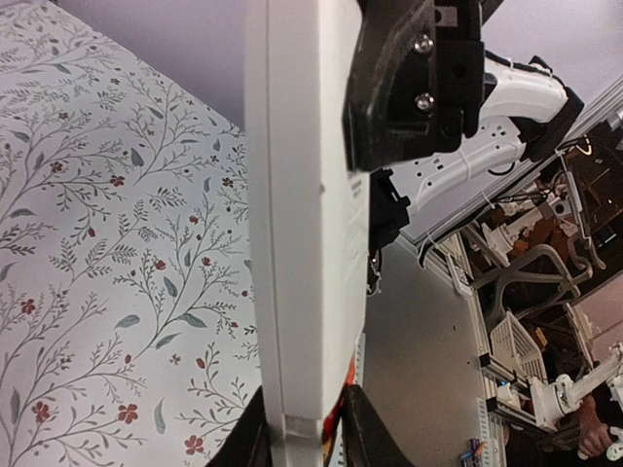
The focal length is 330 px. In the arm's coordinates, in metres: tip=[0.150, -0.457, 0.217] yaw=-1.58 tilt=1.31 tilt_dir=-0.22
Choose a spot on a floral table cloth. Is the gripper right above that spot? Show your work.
Floral table cloth: pixel (128, 344)
Where the gripper would land: (148, 441)
Error right in the image ≈ -0.036 m
Error up in the image ≈ 0.080 m
Image right, in the arm's axes = (cos(yaw), sin(yaw)) = (cos(-1.58), sin(-1.58)) = (-0.009, -1.000)
Image up, in the arm's axes = (-sin(yaw), cos(yaw)) = (1.000, -0.009)
Move = error right × image right + error up × image up = -0.036 × (-0.009, -1.000) + 0.080 × (1.000, -0.009) = (0.080, 0.035) m
Target = tip + move = (0.150, -0.457) + (0.080, 0.035) = (0.230, -0.422) m
Distance to move = √(0.080² + 0.035²) = 0.087 m
Lined up (within 0.02 m)? 0.087 ≥ 0.02, so no
